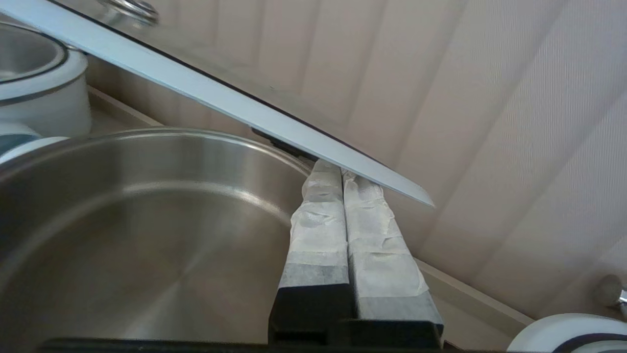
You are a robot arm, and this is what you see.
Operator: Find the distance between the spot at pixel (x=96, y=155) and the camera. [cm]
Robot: 30.1 centimeters
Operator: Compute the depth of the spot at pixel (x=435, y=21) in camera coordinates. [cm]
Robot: 29.6 centimeters
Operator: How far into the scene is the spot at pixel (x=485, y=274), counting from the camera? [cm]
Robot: 38.4 centimeters
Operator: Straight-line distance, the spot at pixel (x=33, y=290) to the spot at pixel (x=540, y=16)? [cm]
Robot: 47.4 centimeters
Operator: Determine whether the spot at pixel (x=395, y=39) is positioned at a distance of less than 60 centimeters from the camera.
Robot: yes
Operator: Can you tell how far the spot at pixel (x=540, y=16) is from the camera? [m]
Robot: 0.259 meters
